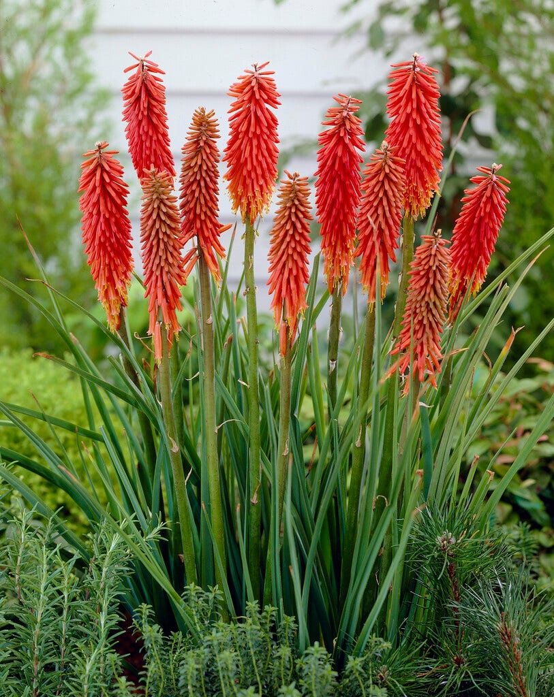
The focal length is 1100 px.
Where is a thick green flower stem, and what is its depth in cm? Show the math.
Position in the image: (390, 409)
Endpoints: (381, 623), (407, 214)
Apparent size = √((407 − 381)² + (623 − 214)²) = 410 px
Physical size ≈ 37.0 cm
Depth = focal length × physical size ÷ apparent size = 1100 × 37.0 ÷ 410 = 99.3 cm
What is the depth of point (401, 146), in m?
0.94
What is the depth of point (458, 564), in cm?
95.4
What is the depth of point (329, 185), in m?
0.92
